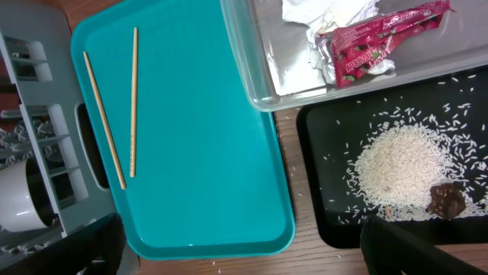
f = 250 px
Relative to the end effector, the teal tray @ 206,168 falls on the left.
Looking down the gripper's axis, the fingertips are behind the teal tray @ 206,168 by 10 inches.
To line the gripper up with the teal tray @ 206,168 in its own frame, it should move 2 inches left and 5 inches down.
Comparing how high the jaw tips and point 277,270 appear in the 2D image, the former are higher.
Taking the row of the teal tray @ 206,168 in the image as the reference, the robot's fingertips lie below it.
